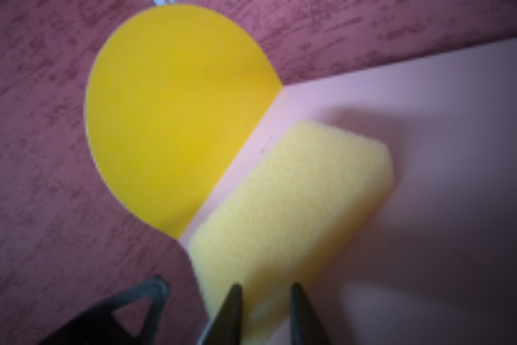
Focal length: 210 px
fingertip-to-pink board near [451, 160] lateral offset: Right by 9.3 centimeters.
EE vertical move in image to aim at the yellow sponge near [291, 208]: Up.
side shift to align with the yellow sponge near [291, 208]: Right by 1.5 centimeters.
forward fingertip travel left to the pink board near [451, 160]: 3.1 centimeters.
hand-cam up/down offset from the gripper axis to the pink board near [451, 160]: Up by 5.0 centimeters.
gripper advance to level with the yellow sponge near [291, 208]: 2.5 centimeters.
